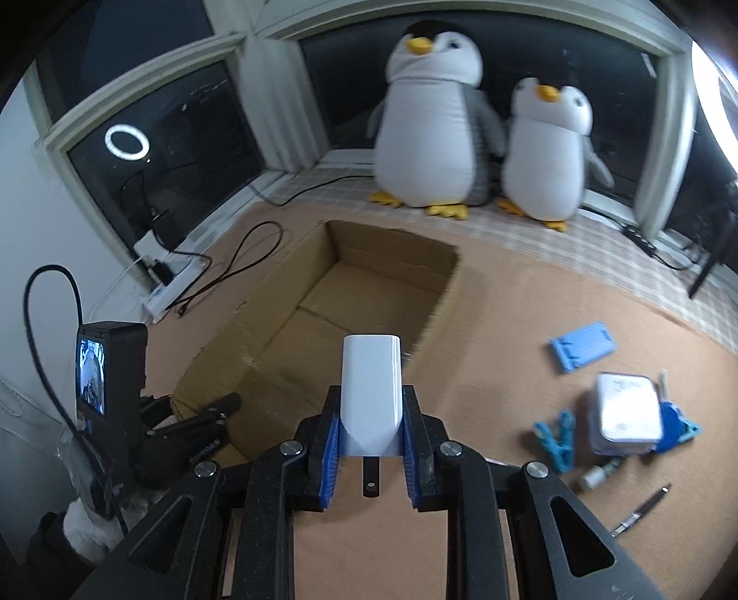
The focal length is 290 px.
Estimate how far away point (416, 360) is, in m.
0.201
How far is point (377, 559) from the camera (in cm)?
16.2
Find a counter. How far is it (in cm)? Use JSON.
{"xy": [485, 323], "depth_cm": 26.7}
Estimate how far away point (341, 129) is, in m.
0.527
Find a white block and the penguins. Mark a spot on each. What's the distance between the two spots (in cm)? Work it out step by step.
White block: at (371, 393), depth ≈ 10.0 cm
Penguins: at (433, 120), depth ≈ 29.3 cm
Offset in the image plane ≈ 29.3 cm
Depth offset = 29.3 - 10.0 = 19.3 cm
Straight-line distance = sqrt(offset in the image plane^2 + depth offset^2) = sqrt(29.3^2 + 19.3^2) = 35.1 cm
